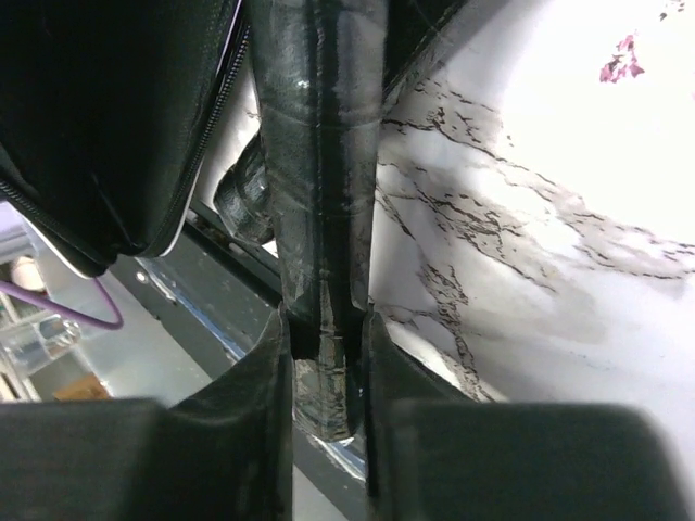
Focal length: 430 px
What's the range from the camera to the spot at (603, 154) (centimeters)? ~8.9 cm
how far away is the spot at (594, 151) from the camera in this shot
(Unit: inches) ~3.5 in
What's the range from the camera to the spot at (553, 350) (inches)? ~4.6 in
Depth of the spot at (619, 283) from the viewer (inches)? ~3.8 in
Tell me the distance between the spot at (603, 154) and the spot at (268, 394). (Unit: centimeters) ~8.3 cm
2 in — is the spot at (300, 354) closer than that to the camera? no
